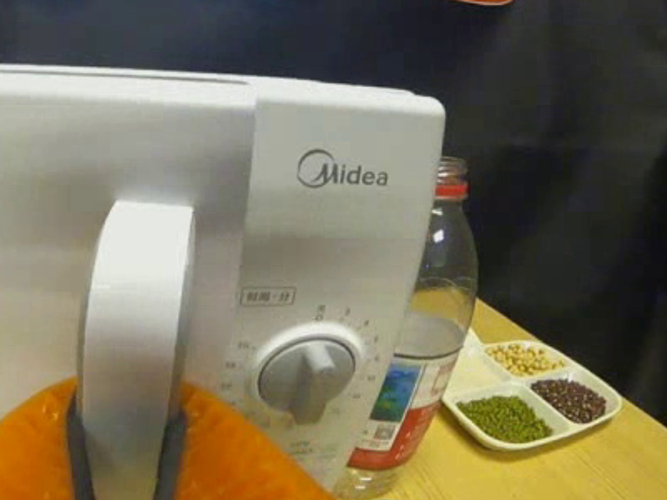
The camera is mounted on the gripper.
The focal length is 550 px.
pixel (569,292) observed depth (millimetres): 757
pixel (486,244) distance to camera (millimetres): 690
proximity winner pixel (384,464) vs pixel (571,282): pixel (384,464)
